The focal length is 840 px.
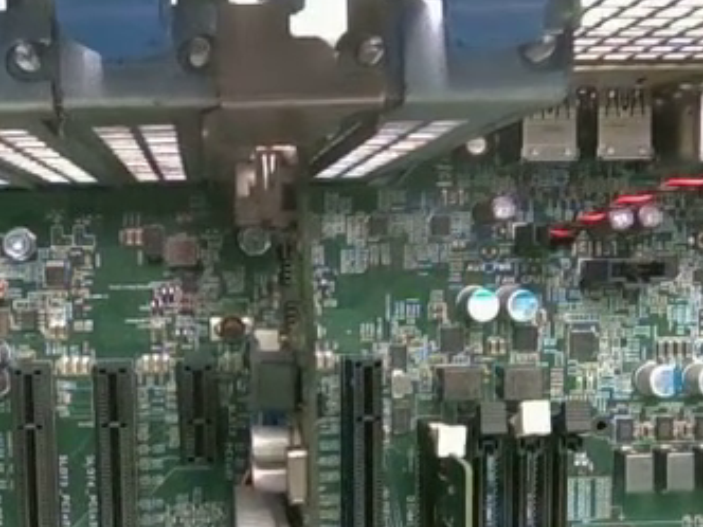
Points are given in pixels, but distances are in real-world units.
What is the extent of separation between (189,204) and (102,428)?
0.060 m

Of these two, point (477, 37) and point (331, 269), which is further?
point (331, 269)

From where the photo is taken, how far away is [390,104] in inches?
4.15

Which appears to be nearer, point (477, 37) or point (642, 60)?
point (477, 37)

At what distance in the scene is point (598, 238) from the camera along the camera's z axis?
0.726ft

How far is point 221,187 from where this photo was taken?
0.677 feet

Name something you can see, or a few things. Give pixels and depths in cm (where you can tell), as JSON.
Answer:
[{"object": "gpu", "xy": [267, 481]}, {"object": "green motherboard", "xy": [613, 335], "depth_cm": 22.4}]

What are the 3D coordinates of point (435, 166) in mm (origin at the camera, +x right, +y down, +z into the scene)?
(20, -24, 216)

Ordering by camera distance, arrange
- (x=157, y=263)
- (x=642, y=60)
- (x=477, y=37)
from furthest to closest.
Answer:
(x=157, y=263) > (x=642, y=60) > (x=477, y=37)

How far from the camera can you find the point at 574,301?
8.74 inches

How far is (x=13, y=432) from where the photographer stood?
0.642 ft

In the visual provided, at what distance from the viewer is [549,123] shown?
0.204 meters

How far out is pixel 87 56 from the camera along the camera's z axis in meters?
0.096

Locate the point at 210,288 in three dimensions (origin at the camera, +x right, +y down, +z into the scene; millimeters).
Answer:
(-35, 6, 206)

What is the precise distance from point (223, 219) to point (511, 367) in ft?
0.266

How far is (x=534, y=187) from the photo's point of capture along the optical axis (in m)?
0.219

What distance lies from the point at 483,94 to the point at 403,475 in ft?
0.435
